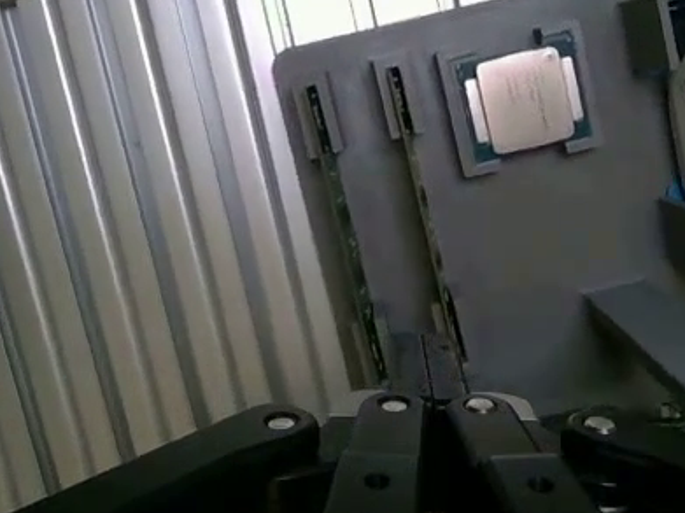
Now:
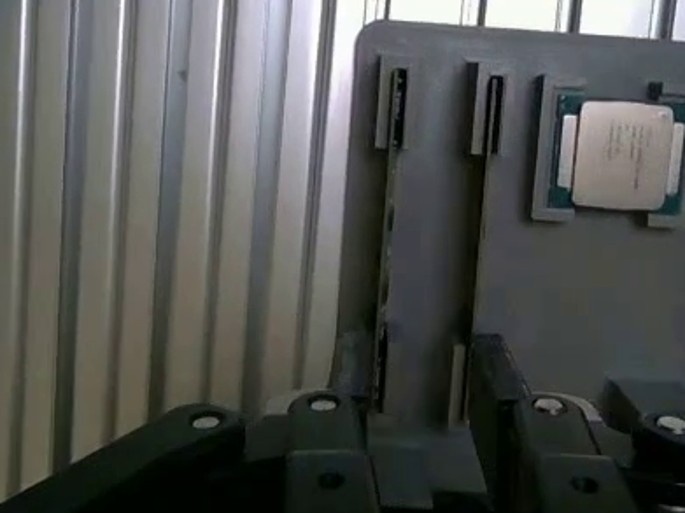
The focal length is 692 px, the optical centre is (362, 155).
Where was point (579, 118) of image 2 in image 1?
[477, 80]
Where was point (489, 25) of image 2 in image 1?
[380, 23]
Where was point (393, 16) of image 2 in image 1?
[297, 42]
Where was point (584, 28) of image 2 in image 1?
[462, 0]
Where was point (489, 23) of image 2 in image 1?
[381, 22]
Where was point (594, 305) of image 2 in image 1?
[547, 234]
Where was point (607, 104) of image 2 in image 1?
[497, 60]
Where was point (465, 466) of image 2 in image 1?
hidden
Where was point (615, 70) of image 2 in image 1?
[500, 28]
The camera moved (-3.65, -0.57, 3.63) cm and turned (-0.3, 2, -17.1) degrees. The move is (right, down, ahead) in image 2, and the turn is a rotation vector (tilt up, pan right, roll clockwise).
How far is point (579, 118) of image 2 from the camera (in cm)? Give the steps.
Match in image 1: (477, 80)
Lens distortion: small
Without the rotation = (477, 80) rotated by (0.3, -2, 17.1) degrees = (470, 110)
Shift in x = 470 - 579 = -109 px
Pixels from centre = 470 - 362 = 108 px
Depth = (focal length * move right - pixels from centre * move ahead) / shift = (692 * (-3.65) - 108 * 3.63) / (-109) = (-2525.8 - 392.04) / (-109) = -2917.84 / (-109) = 26.8 cm
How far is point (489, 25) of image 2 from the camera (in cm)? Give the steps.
Match in image 1: (380, 23)
Lens distortion: small
Without the rotation = (380, 23) rotated by (0.3, -2, 17.1) degrees = (395, 27)
Shift in x = 395 - 489 = -94 px
Pixels from centre = 395 - 362 = 33 px
Depth = (focal length * move right - pixels from centre * move ahead) / shift = (692 * (-3.65) - 33 * 3.63) / (-94) = (-2525.8 - 119.79) / (-94) = -2645.59 / (-94) = 28.1 cm
